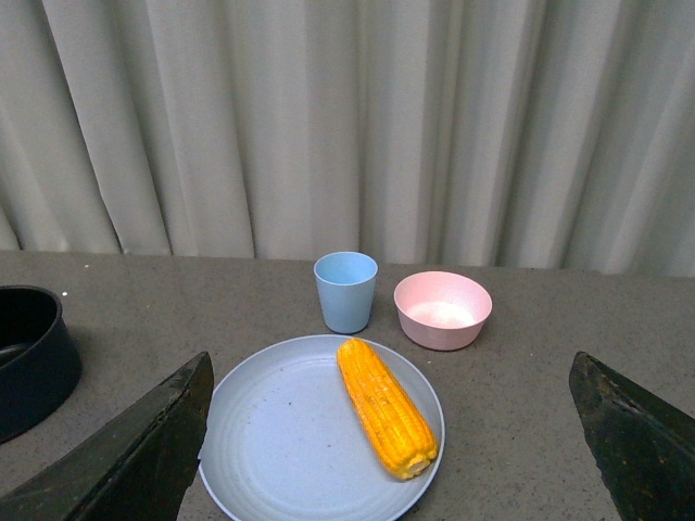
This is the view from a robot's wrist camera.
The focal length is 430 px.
Must the jaws be moved left so they line up with the corn? Reply YES or NO.
NO
how far do the fingers have to go forward to get to the corn
In centimetres, please.
16.2cm
Up or down relative to the camera picture to get the arm pointing at the corn?
down
